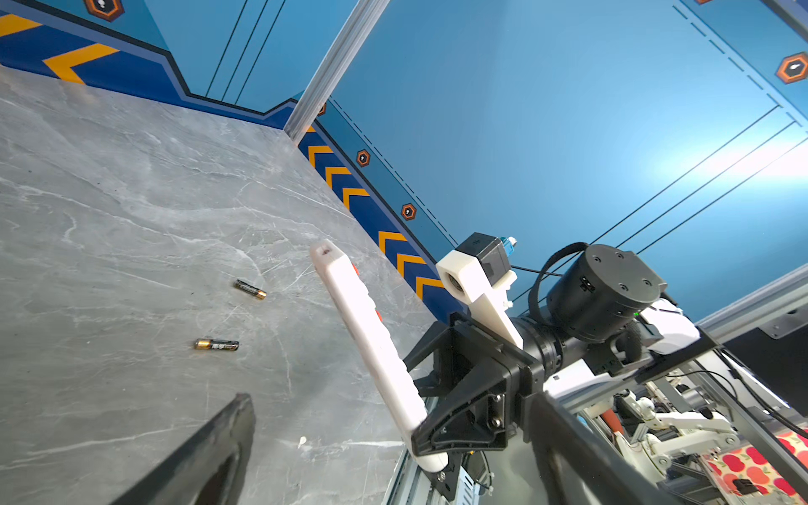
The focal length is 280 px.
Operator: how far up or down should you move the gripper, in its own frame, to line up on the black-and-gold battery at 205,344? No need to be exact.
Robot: 14 centimeters down
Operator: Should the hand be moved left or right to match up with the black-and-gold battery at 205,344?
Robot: left
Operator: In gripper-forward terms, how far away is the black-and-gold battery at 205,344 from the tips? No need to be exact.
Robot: 18 centimeters
